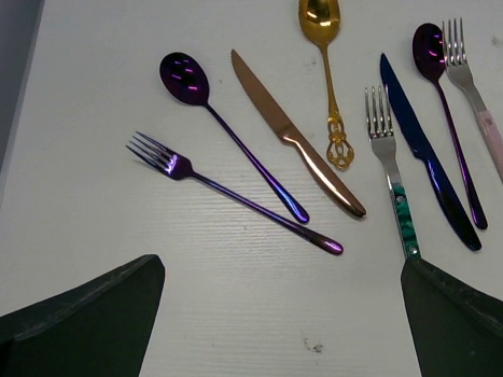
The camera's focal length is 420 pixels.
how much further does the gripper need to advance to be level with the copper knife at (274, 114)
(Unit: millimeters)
Approximately 249 mm.
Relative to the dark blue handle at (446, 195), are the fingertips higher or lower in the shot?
Lower.
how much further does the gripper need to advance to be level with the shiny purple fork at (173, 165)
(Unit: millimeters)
Approximately 197 mm.
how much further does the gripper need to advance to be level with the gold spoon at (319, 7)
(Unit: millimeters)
Approximately 341 mm.
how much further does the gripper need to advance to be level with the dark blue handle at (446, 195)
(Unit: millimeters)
Approximately 174 mm.
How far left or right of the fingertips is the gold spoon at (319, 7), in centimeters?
Right: 2.6 cm.
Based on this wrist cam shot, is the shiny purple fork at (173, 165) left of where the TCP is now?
Yes.
